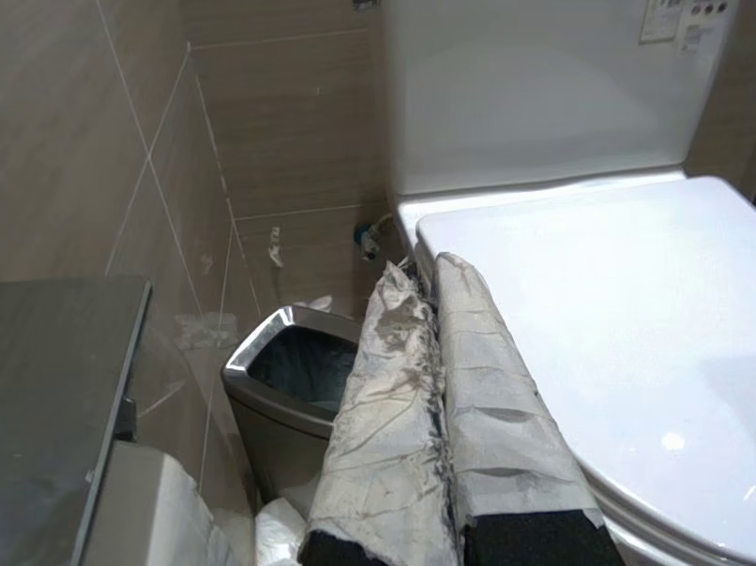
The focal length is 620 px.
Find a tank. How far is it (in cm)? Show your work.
Location: (549, 63)
Edges: (382, 84), (710, 84)
Apparent span = 710 − 382 = 328 px
Real span ≈ 39.8 cm
Distance = focal length × real span ÷ apparent span = 620 × 39.8 ÷ 328 = 75.2 cm
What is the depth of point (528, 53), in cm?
70.8
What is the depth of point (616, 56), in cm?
72.3
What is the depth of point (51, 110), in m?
0.436
